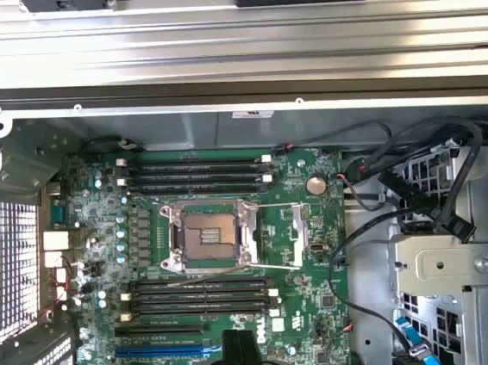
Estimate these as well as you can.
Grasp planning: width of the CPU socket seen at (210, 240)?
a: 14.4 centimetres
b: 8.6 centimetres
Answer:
b: 8.6 centimetres
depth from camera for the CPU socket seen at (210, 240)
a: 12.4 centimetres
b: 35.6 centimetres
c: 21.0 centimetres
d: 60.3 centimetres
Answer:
b: 35.6 centimetres
